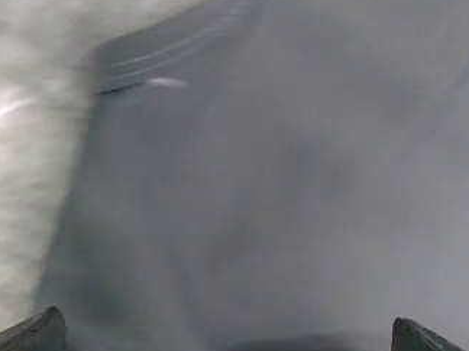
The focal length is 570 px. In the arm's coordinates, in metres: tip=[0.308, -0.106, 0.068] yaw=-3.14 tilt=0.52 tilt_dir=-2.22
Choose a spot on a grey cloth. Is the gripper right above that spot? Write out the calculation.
Grey cloth: at (434, 119)
Spot straight below the gripper: (178, 239)
Offset right in the picture ≈ 0.095 m
Offset up in the picture ≈ 0.038 m
Picture right, in the arm's axes = (cos(yaw), sin(yaw)) = (cos(-3.14), sin(-3.14)) = (-1.000, -0.002)
Picture up, in the arm's axes = (-sin(yaw), cos(yaw)) = (0.002, -1.000)
Move = offset right × picture right + offset up × picture up = 0.095 × (-1.000, -0.002) + 0.038 × (0.002, -1.000) = (-0.095, -0.038) m
Target = tip + move = (0.308, -0.106) + (-0.095, -0.038) = (0.213, -0.144) m
Length of the move = √((-0.095)² + (-0.038)²) = 0.102 m
Lined up (within 0.02 m)? 0.102 ≥ 0.02, so no
